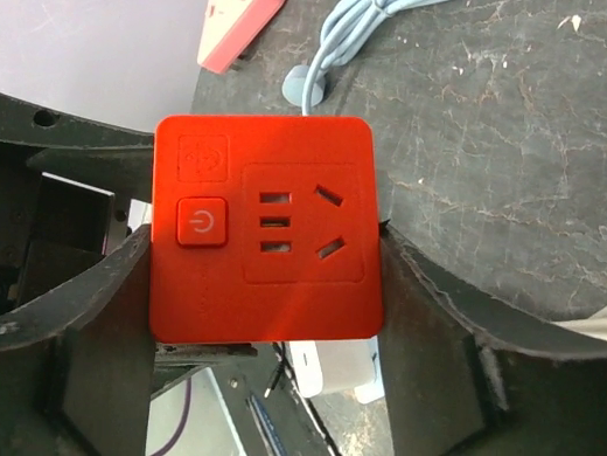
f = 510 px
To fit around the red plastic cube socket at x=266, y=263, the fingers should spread 5.7 cm.
